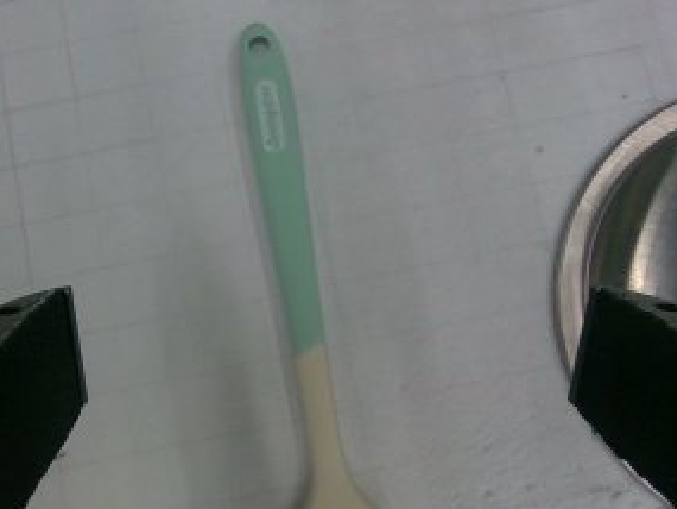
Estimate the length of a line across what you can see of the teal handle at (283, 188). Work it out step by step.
Real span ≈ 1.5 cm
Endpoints: (260, 192), (304, 185)
Span in pixels = √((304 - 260)² + (192 - 185)²) = 45 px
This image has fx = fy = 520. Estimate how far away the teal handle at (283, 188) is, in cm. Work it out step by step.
Distance = focal length · real span / span in pixels = 520 · 1.5 / 45 = 17.3 cm
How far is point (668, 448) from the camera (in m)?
0.073
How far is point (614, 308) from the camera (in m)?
0.082
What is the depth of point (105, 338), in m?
0.164
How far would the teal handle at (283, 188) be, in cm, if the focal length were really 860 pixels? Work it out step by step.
Distance = focal length · real span / span in pixels = 860 · 1.5 / 45 = 28.7 cm
